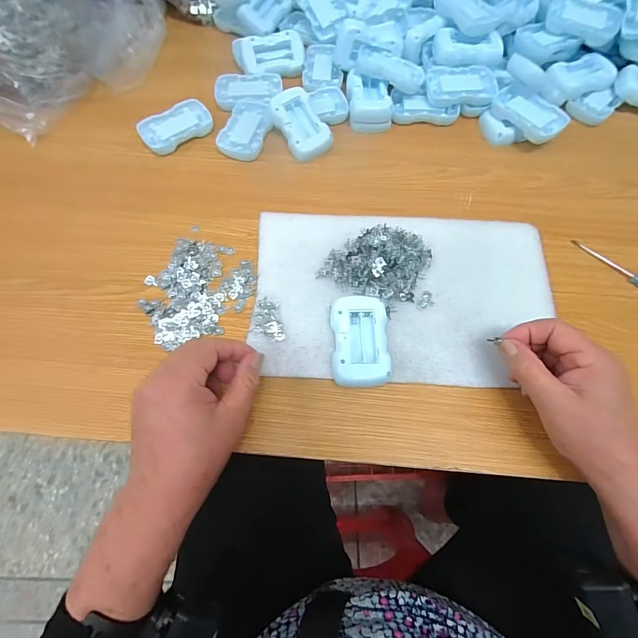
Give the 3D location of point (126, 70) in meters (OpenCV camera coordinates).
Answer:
(-0.276, -0.356, 0.500)

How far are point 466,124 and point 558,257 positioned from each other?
0.217 meters

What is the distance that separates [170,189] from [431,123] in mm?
347

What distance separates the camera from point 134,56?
50.4 centimetres

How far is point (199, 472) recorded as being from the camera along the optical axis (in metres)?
0.237

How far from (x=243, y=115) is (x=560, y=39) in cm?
43.3

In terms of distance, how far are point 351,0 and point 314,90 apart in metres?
0.161

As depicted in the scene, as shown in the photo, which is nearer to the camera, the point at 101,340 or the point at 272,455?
the point at 272,455

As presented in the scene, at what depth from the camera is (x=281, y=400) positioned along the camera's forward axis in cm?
32.0

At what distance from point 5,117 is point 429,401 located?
61.2 cm

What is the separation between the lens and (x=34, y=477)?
101.4cm

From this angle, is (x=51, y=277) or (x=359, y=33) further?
(x=359, y=33)

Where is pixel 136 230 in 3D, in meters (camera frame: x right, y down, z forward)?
(-0.208, -0.101, 0.396)

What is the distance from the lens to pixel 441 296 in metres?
0.356

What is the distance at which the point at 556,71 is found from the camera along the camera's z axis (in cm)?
45.6

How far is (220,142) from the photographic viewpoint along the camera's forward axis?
43.2 centimetres

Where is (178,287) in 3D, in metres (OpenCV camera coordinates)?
(-0.147, -0.032, 0.363)

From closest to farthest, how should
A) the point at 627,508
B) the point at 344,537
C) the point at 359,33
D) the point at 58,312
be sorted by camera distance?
the point at 627,508 < the point at 58,312 < the point at 359,33 < the point at 344,537

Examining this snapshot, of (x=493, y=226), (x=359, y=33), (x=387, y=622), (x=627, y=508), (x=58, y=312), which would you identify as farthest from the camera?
(x=359, y=33)

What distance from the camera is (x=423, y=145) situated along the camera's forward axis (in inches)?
17.48

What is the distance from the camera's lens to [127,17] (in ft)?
1.691

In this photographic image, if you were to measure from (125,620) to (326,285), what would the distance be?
0.963ft

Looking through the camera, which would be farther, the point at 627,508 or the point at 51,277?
the point at 51,277
